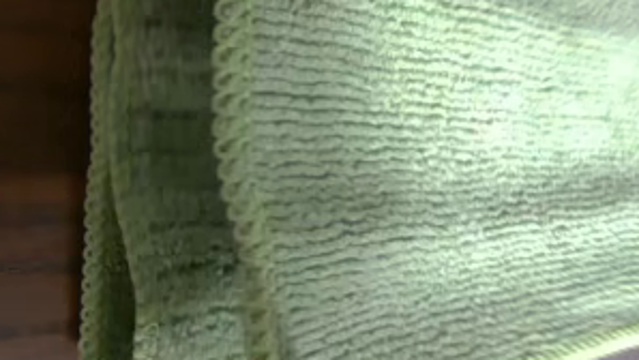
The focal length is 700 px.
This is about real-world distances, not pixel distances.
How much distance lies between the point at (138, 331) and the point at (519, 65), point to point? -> 11.3cm
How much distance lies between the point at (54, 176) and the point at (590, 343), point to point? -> 16.0cm
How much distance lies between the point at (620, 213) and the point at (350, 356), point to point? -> 11.8cm
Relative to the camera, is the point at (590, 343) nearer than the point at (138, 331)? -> Nope
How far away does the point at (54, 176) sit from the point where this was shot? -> 11.8cm
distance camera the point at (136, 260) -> 12.2cm
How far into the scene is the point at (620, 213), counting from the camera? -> 21.8cm
